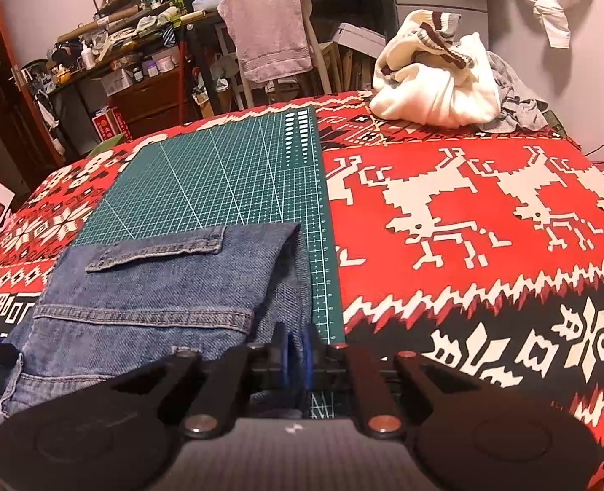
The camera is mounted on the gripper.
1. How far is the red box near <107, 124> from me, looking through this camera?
about 65.5 inches
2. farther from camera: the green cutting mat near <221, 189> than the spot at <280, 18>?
no
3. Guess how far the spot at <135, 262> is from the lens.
about 7.8 inches
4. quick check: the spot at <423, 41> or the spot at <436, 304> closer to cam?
the spot at <436, 304>
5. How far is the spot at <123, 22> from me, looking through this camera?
about 51.1 inches
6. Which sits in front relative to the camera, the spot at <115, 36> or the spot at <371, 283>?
the spot at <371, 283>
